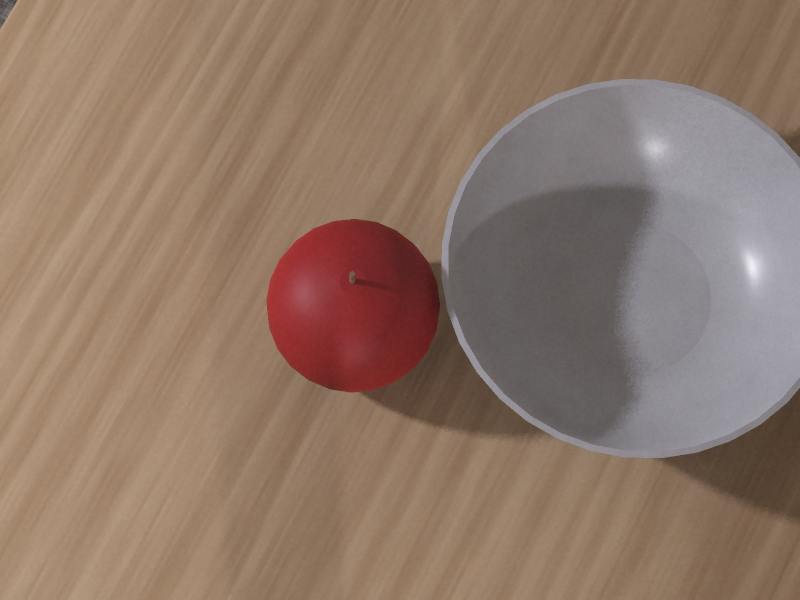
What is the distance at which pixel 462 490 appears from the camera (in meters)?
1.193

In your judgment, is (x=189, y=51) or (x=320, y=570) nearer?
(x=320, y=570)

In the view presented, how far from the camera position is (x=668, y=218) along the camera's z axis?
1228 millimetres

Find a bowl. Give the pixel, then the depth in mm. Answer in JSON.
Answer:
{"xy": [631, 268], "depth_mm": 1222}

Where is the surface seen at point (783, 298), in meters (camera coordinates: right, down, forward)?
(0.176, -0.001, 1.199)

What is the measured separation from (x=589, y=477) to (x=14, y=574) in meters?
0.264

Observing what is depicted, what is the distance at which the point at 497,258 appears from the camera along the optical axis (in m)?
1.208

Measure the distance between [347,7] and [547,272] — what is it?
0.543ft

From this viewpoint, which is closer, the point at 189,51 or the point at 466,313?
the point at 466,313

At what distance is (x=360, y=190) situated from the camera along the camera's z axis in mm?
1237

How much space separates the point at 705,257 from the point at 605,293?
50mm

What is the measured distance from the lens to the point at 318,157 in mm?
1242

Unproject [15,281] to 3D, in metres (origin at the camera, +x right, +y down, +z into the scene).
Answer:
(-0.179, -0.009, 1.222)

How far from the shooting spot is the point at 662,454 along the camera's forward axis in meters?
1.144

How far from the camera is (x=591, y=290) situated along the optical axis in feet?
3.997

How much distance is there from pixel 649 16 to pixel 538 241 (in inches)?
5.13

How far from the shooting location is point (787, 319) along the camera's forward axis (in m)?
1.192
